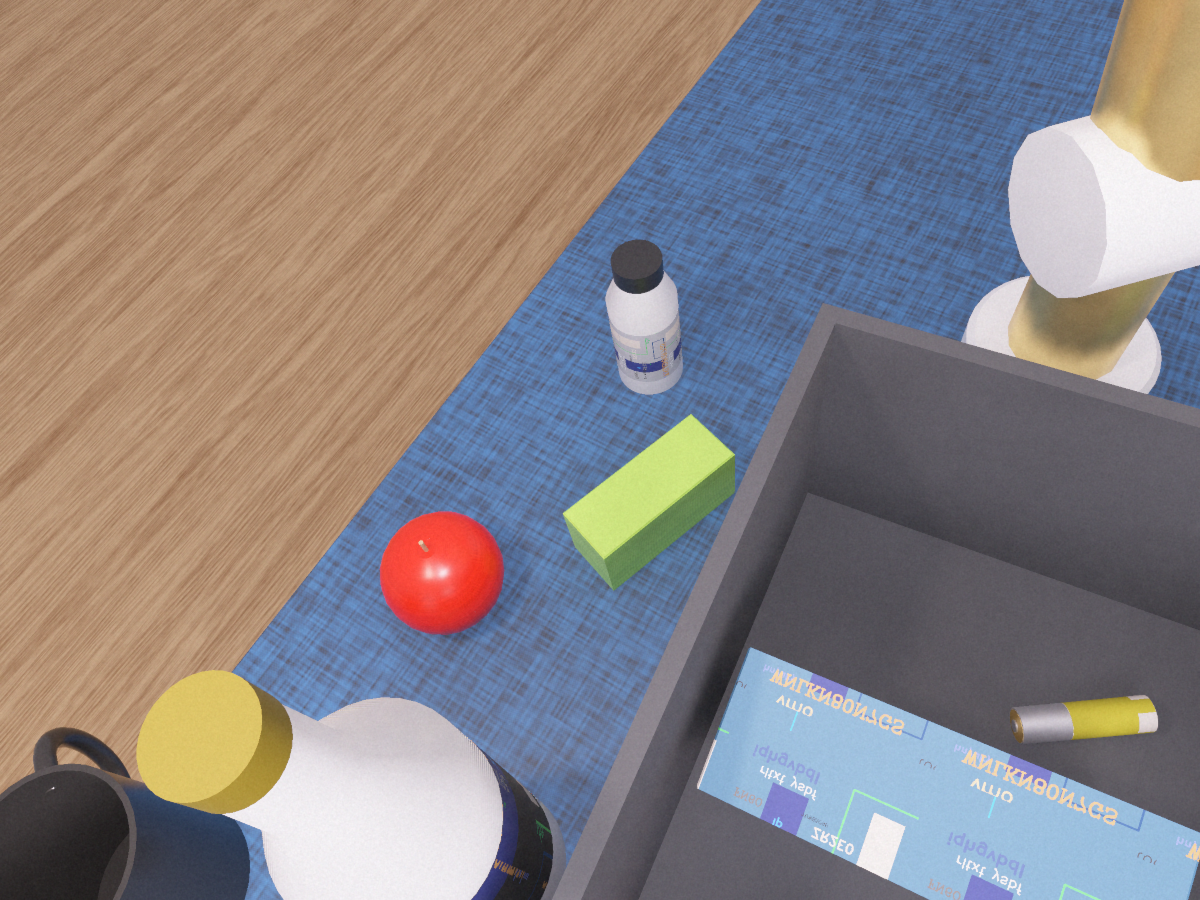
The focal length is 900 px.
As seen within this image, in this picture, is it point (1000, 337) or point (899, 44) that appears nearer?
point (1000, 337)

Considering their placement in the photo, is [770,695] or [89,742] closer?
[770,695]

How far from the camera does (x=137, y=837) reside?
0.391 m

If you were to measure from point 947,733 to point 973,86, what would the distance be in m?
0.553

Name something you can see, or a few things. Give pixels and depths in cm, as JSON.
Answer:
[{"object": "bottle", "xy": [352, 795], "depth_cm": 25.5}, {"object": "block", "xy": [652, 501], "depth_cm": 50.3}]

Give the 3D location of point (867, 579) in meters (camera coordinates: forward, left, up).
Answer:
(0.514, -0.153, -0.074)

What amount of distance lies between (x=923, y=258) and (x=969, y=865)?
41.8 cm

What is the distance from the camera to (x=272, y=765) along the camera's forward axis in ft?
0.697

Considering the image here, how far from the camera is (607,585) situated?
1.755ft

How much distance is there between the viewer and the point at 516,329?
2.100 ft

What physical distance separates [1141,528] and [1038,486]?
1.95 inches

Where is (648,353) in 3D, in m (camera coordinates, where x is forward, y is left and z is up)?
(0.558, -0.030, 0.060)

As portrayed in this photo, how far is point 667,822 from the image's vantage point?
450mm

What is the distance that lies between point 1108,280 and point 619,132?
1.731 m

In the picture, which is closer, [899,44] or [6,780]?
[899,44]

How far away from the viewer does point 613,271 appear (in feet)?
1.690

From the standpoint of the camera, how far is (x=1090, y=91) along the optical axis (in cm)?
68.5

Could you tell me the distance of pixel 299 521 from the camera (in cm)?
161.9
